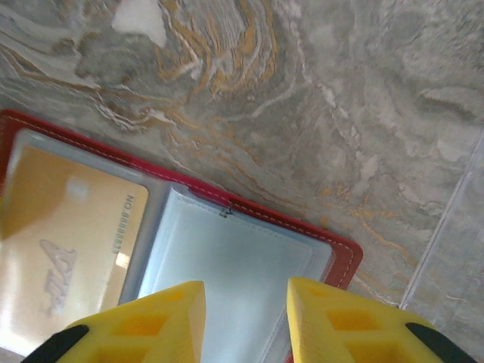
Pretend the robot grabs the tan-yellow credit card and brings it to the card holder at (200, 232). Does the gripper carry it left or right in the frame?
right
Will the fingertips stop short of the card holder at (200, 232) if the gripper is pushed forward 50 mm?
Nope
